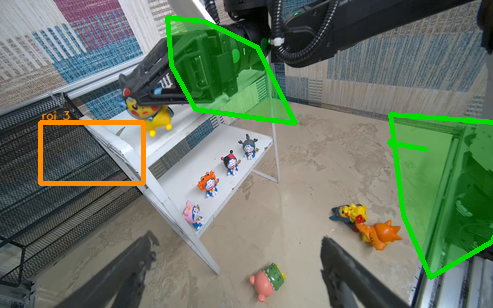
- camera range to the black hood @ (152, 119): 8.0 in
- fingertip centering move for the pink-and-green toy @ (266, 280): right by 2.4 in / down by 11.1 in
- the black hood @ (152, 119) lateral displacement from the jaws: left by 3.8 in
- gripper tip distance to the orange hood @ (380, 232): 16.2 in
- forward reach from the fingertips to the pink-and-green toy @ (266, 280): 5.2 in
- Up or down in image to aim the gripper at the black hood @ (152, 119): up
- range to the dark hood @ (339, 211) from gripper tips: 16.2 in
